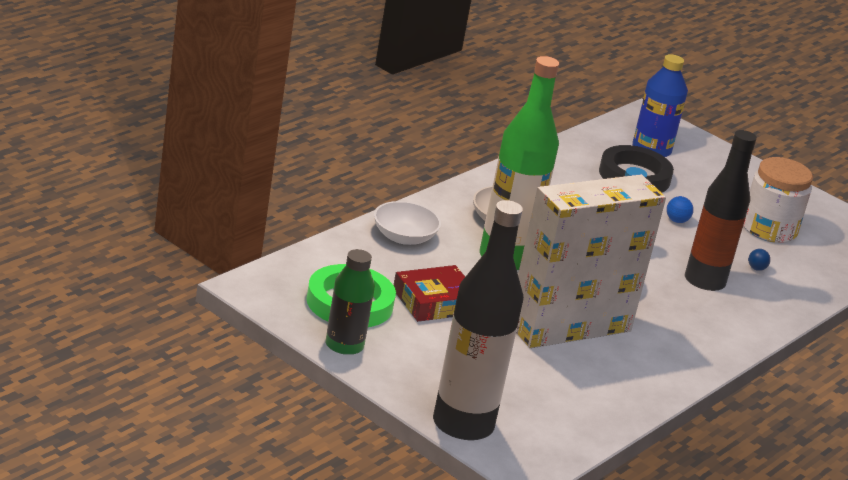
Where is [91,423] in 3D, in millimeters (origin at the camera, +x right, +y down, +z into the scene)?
(-593, 328, 3364)

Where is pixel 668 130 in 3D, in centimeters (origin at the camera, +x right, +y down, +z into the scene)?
(38.0, -17.0, 292.7)

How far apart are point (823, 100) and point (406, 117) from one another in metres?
1.214

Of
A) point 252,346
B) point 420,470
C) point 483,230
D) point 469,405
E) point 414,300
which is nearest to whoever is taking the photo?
point 469,405

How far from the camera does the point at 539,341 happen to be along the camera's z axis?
7.971 feet

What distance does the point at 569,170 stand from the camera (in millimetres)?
2866

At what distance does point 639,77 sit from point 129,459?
85.58 inches

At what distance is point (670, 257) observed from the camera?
2.689 metres

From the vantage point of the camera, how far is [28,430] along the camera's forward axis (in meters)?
3.319

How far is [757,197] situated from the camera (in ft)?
9.035

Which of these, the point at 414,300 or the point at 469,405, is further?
the point at 414,300

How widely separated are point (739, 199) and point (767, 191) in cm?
19.3

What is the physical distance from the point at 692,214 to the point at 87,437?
120.0cm

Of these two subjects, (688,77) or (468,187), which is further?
(688,77)

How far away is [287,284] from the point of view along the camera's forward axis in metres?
2.467

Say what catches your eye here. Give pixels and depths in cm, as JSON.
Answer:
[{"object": "ball", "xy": [680, 209], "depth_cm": 275.4}]

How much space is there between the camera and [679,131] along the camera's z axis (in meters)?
3.041

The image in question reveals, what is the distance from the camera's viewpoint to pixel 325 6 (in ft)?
16.597
